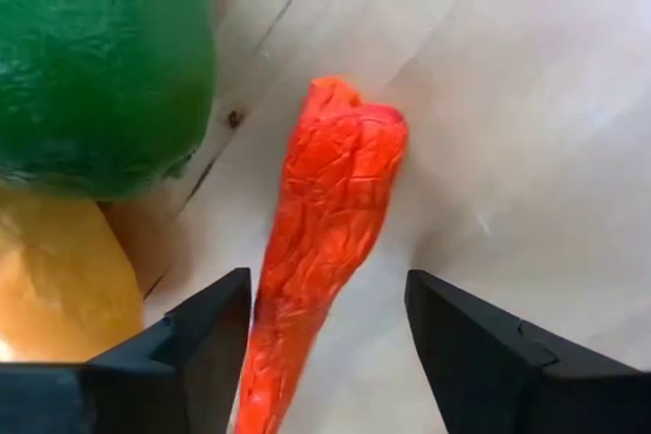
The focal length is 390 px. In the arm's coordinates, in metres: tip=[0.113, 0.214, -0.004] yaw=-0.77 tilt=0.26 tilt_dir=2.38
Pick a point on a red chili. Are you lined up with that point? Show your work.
Red chili: at (322, 241)
Spot straight below the gripper: (336, 288)
Gap right in the picture: about -0.002 m
Gap up in the picture: about 0.019 m
Picture right, in the arm's axes = (cos(yaw), sin(yaw)) = (cos(-0.77), sin(-0.77)) = (0.718, -0.696)
Picture up, in the arm's axes = (-sin(yaw), cos(yaw)) = (0.696, 0.718)
Move = gap right * picture right + gap up * picture up = -0.002 * (0.718, -0.696) + 0.019 * (0.696, 0.718) = (0.012, 0.015) m
Target = tip + move = (0.113, 0.214) + (0.012, 0.015) = (0.125, 0.229) m
Distance to move = sqrt(0.012^2 + 0.015^2) = 0.019 m
Lined up (within 0.02 m)? 0.019 < 0.02, so yes
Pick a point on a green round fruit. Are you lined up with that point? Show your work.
Green round fruit: at (56, 89)
Spot straight below the gripper: (336, 288)
Gap right in the picture: about -0.037 m
Gap up in the picture: about 0.054 m
Picture right, in the arm's axes = (cos(yaw), sin(yaw)) = (cos(-0.77), sin(-0.77)) = (0.718, -0.696)
Picture up, in the arm's axes = (-sin(yaw), cos(yaw)) = (0.696, 0.718)
Move = gap right * picture right + gap up * picture up = -0.037 * (0.718, -0.696) + 0.054 * (0.696, 0.718) = (0.011, 0.065) m
Target = tip + move = (0.113, 0.214) + (0.011, 0.065) = (0.124, 0.279) m
Distance to move = sqrt(0.011^2 + 0.065^2) = 0.066 m
Lined up (within 0.02 m)? 0.066 >= 0.02, so no
